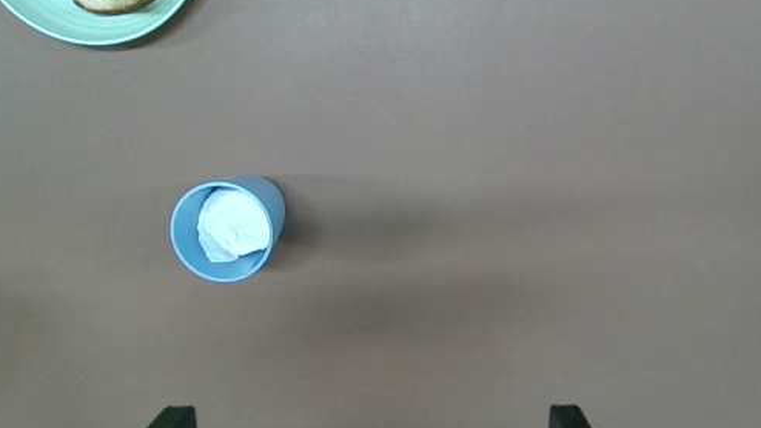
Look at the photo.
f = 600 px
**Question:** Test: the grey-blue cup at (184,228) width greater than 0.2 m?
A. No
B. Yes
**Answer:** A. No

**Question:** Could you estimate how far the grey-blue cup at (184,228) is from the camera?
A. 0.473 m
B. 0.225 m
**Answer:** A. 0.473 m

